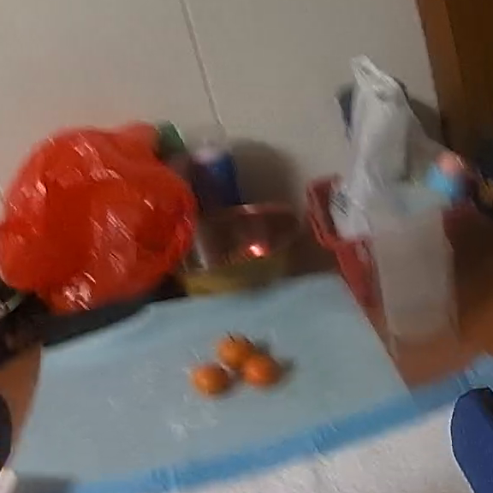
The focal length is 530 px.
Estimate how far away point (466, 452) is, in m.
0.10
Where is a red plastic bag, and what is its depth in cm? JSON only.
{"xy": [96, 220], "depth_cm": 64.7}
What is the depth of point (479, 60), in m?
0.75
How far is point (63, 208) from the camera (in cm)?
63.7
